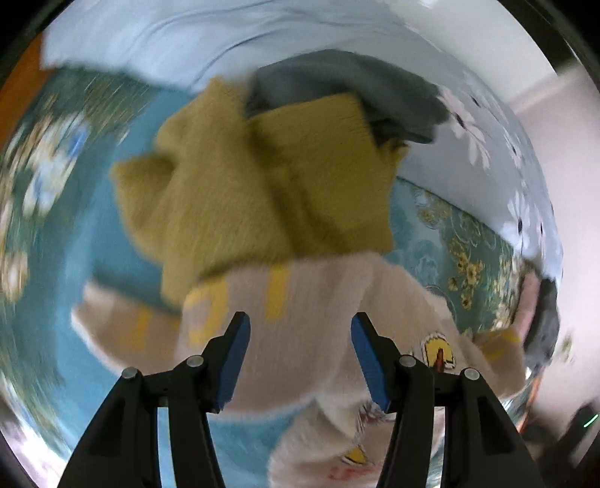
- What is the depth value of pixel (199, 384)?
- Looks like 2.6 in.
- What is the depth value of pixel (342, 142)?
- Looks like 8.2 in.
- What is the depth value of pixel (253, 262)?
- Looks like 7.1 in.
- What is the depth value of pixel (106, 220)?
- Looks like 8.8 in.
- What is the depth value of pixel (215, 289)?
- Looks like 6.8 in.
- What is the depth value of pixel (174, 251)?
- Looks like 6.7 in.
